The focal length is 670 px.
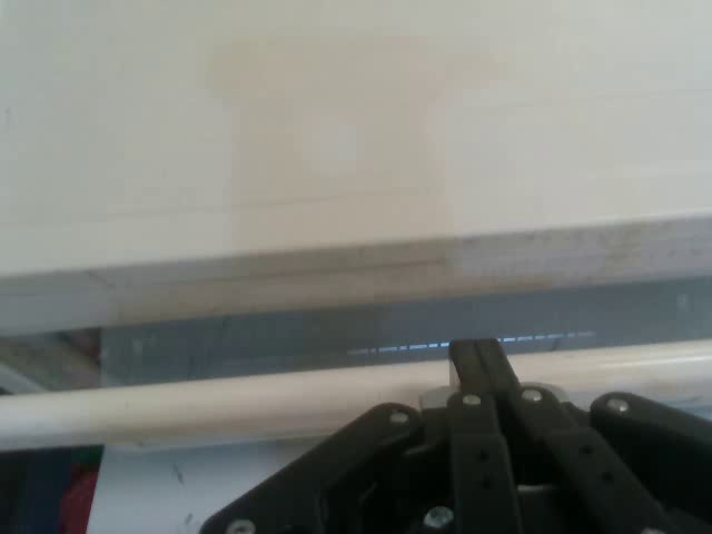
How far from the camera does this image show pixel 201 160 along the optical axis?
10.19 inches

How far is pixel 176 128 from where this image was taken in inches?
10.50

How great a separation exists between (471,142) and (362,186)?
4.5cm

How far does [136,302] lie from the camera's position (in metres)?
0.262

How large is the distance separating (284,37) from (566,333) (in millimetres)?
292

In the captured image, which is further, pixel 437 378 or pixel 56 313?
pixel 56 313

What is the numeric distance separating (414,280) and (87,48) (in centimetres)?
17.1

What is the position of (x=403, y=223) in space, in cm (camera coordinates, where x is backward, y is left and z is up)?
(-24.2, -1.7, 1.6)

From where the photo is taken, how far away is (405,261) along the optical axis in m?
0.250

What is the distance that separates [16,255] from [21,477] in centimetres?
59.5

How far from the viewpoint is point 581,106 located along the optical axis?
25.9 centimetres

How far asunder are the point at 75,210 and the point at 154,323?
2.16 inches

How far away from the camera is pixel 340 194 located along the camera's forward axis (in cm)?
24.9

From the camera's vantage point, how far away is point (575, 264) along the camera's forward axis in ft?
0.851

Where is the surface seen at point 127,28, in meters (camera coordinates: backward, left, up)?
(-0.292, 0.099, 0.103)

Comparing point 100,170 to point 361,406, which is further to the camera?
point 100,170

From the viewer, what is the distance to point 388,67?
10.77 inches

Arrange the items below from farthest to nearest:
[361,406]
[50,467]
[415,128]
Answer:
[50,467] > [415,128] > [361,406]

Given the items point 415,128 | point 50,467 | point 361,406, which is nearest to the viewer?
point 361,406

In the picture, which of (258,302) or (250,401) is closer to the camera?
(250,401)

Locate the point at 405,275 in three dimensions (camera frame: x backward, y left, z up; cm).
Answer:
(-25.8, -1.9, -0.4)

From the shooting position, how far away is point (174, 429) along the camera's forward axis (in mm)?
236

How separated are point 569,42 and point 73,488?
67.1cm
